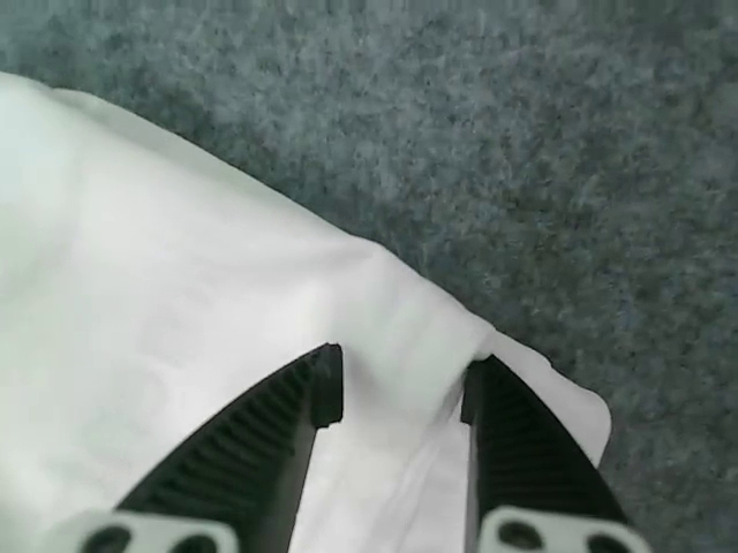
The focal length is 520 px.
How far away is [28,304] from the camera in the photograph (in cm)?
13.3

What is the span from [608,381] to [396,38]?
0.108 metres

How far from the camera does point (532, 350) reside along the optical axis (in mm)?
141

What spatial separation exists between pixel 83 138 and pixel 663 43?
14.4cm

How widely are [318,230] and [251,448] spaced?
2.18 inches

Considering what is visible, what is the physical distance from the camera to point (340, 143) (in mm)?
135

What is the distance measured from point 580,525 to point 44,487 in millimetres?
140

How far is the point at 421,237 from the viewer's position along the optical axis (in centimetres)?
13.9

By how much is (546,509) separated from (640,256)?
0.281ft

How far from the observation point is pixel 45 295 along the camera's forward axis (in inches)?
5.23

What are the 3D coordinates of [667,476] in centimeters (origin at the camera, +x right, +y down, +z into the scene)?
(8.3, 5.8, 15.1)

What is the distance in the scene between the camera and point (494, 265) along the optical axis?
0.460 feet

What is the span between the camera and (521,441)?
0.315ft

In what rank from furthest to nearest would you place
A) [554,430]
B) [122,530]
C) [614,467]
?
[614,467], [554,430], [122,530]

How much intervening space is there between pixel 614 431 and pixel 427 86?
109 mm

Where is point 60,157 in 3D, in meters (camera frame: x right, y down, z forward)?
(-0.077, -0.029, 0.125)

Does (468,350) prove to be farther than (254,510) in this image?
Yes

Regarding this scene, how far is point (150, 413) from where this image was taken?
138mm

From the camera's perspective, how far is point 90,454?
140 millimetres

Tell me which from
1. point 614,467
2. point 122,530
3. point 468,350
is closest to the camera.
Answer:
point 122,530

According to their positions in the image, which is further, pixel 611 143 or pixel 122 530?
pixel 611 143

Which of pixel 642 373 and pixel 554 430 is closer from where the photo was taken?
pixel 554 430

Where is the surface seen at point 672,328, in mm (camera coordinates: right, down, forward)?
(80, 14, 143)
